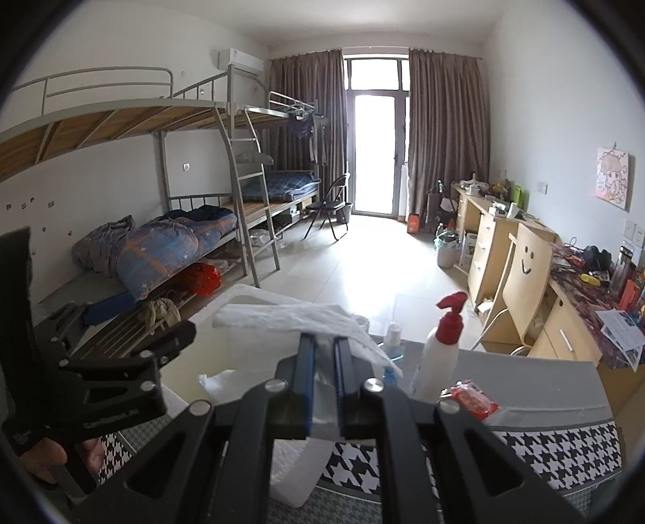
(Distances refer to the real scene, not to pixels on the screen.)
Determine the distance from the spot at pixel 159,121 to the spot at pixel 491,282. Reply in plain English. Answer: Estimated: 2.79m.
Find the depth of the spot at pixel 215,163. Reply in plain English. Answer: Close to 2.63m.
The spot at pixel 158,246 to the spot at pixel 388,169, how far? Reply in plain English. Answer: Somewhere around 3.20m.
Is the spot at pixel 136,265 nearer the camera than the spot at pixel 159,121 is? Write 1 for yes and 0 for no. Answer: 1
How distant is the spot at pixel 215,163 from the spot at pixel 447,103? Reply in plain English. Answer: Around 3.16m, point to point.
Are the camera and the spot at pixel 388,169 more than 5.6m apart? Write 1 for yes and 0 for no. Answer: 0
What's the distance from my viewpoint to the spot at pixel 447,103? Reply in plain English. Answer: About 2.41m from the camera.
